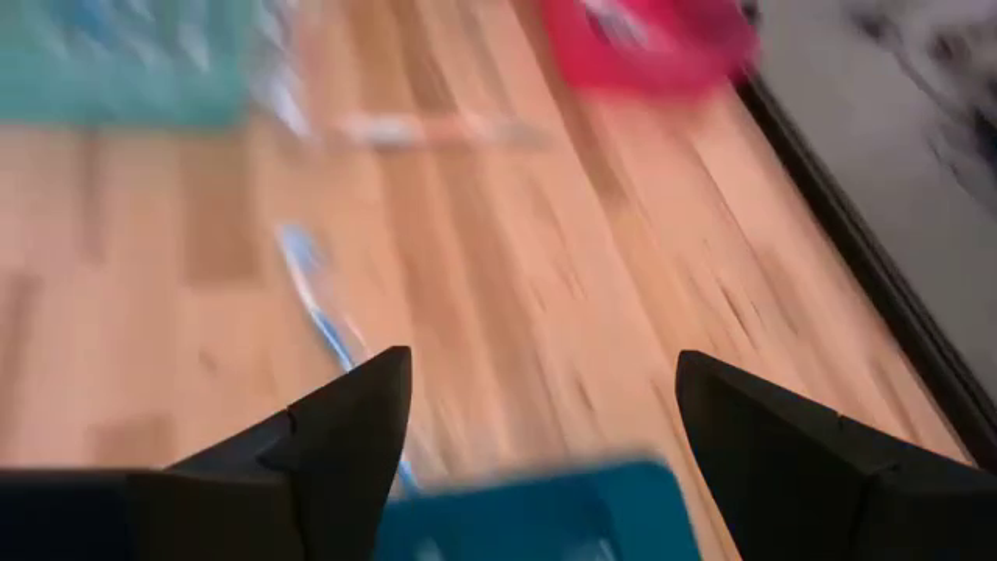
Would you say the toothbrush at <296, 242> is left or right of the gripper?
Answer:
Left, judging by the image.
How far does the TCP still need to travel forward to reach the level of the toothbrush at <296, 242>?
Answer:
Around 23.4cm to go.
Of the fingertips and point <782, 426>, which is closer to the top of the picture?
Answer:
The fingertips are closer to the top edge than point <782, 426>.
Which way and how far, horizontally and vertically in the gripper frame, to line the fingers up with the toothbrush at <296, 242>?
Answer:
Move the gripper 14.7cm to the left and 3.9cm down.
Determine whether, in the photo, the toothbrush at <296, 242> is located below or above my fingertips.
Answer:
The toothbrush at <296, 242> appears above the fingertips in the photo.
